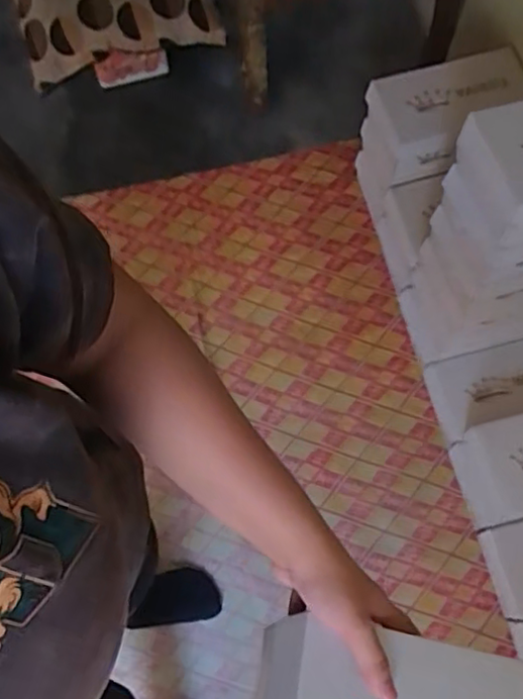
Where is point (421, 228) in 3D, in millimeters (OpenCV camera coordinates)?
(309, -226, 1295)

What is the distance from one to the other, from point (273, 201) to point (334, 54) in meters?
0.391

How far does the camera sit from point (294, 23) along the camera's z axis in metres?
1.631

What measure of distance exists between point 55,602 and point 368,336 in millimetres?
1202

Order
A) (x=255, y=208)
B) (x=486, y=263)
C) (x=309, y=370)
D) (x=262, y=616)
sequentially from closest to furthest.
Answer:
(x=486, y=263), (x=262, y=616), (x=309, y=370), (x=255, y=208)

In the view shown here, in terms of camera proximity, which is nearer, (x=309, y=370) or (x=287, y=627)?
(x=287, y=627)

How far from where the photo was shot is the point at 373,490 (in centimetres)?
127.9

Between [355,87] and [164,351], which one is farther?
[355,87]

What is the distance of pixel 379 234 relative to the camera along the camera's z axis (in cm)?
147.9

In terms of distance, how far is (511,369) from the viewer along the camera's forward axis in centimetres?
126.1

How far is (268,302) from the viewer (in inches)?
56.68

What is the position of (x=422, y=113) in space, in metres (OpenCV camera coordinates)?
(0.299, -0.427, 1.270)

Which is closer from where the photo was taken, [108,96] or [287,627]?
[287,627]

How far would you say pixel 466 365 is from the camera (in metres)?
1.270

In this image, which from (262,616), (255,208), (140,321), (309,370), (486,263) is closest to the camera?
(140,321)

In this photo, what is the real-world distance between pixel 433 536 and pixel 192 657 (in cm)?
51.0

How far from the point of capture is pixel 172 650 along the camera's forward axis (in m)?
1.167

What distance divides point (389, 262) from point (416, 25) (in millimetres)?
509

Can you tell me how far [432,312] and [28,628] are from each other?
109.3 centimetres

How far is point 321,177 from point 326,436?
1.990 feet

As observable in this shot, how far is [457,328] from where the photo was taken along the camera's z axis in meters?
1.173

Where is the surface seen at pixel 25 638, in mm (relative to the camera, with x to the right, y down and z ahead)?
(-88, 109, 241)

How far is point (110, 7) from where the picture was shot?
1.372m
